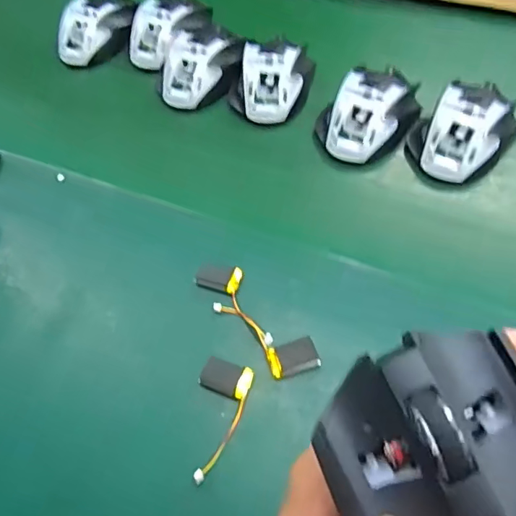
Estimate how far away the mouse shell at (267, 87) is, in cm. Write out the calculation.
Opposite edges: (284, 40), (258, 124)
True span ~ 8.5 cm
Apparent span = sqrt((284 - 258)**2 + (124 - 40)**2) = 88 px
Focal length ~ 490 px
Depth = focal length * true span / apparent span = 490 * 8.5 / 88 = 47.3 cm
